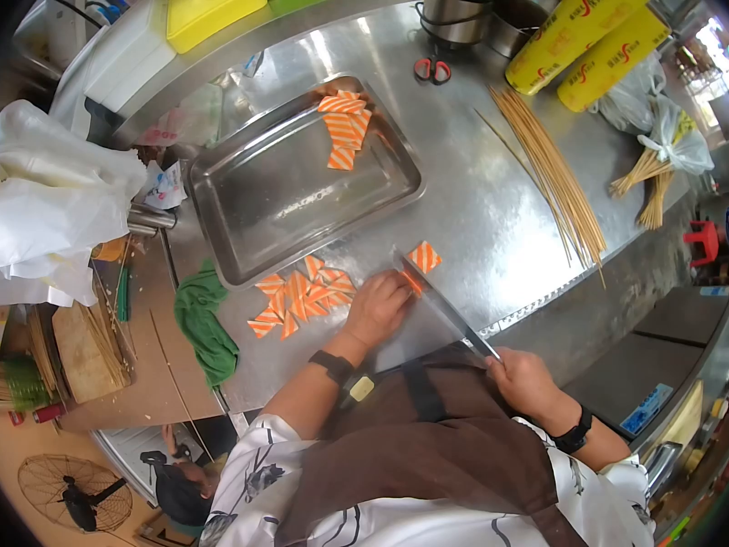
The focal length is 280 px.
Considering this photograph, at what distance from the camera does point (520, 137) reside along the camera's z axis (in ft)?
1.457

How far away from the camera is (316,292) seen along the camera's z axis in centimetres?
46.1

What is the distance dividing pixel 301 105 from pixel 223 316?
439 mm

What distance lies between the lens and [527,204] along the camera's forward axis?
447 mm

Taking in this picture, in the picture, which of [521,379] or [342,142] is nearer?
[521,379]

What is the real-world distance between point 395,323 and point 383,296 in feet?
0.169

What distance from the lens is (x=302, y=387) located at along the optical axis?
13.23 inches

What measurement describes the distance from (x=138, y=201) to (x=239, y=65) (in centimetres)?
37.5

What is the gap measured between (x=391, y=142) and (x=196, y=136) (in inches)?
15.90

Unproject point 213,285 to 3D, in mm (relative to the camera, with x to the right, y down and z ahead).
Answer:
(-283, 24, 474)

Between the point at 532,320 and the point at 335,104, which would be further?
the point at 532,320

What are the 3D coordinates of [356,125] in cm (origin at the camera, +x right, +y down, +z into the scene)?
(-1.4, -26.1, 44.7)

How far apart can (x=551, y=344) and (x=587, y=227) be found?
108.7cm

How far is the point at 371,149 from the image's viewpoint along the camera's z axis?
0.470m

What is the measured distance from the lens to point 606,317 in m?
1.188

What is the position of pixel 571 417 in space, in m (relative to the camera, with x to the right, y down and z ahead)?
(0.258, 0.184, 0.245)

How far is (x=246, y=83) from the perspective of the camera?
19.79 inches

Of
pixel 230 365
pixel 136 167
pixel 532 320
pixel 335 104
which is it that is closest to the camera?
pixel 136 167

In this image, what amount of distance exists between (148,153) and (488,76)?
893 millimetres

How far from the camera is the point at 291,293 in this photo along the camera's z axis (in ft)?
1.547

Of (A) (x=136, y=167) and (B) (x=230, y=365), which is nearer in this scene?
(A) (x=136, y=167)

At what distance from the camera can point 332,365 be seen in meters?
0.385

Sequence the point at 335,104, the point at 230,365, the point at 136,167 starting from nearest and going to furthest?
the point at 136,167 → the point at 335,104 → the point at 230,365
